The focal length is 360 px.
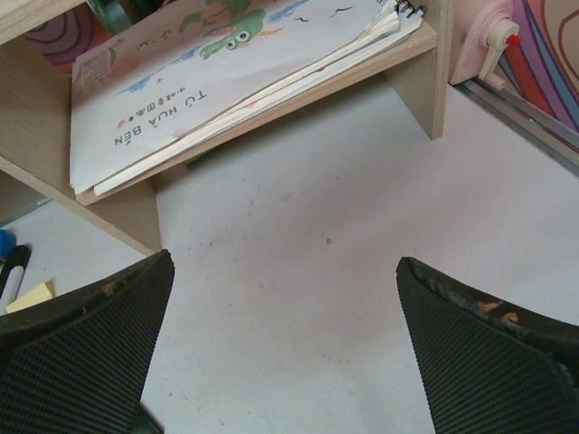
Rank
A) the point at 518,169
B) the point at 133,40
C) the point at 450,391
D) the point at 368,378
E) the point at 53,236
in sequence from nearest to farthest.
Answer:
1. the point at 450,391
2. the point at 368,378
3. the point at 518,169
4. the point at 133,40
5. the point at 53,236

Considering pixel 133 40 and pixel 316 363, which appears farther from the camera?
pixel 133 40

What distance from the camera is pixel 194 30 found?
325 millimetres

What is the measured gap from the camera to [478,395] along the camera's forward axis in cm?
8.7

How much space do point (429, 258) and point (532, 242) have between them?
0.270 ft

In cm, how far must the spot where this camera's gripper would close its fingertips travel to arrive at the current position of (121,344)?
6.8

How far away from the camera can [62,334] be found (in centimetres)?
7.7

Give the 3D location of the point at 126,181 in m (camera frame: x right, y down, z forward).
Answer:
(-0.126, -0.031, 0.277)

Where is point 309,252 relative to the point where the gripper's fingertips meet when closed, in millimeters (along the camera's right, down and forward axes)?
(22, 13, 197)

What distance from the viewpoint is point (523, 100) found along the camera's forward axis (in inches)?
15.79

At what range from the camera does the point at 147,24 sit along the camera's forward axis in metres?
0.362

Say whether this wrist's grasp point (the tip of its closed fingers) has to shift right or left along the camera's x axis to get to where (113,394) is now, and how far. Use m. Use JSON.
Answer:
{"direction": "left", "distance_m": 0.048}

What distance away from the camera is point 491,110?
37.0cm

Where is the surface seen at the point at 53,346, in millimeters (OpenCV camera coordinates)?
(-49, 26, 74)

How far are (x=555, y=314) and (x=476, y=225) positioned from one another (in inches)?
3.48

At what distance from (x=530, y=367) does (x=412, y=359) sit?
0.231 m

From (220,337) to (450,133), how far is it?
0.998 ft

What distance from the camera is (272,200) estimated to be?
1.272 ft

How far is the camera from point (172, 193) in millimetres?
435

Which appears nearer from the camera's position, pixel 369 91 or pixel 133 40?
pixel 133 40

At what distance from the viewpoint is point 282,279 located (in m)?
0.342

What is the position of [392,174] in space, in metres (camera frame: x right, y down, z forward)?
(0.104, -0.046, 0.360)

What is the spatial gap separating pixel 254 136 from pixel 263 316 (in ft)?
0.722

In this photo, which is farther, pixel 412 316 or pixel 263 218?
pixel 263 218

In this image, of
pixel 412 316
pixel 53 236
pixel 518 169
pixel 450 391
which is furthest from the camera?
pixel 53 236

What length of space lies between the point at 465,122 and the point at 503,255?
0.147 meters

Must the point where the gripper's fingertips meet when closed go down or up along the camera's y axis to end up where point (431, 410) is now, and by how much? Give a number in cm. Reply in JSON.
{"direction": "down", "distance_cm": 4.4}
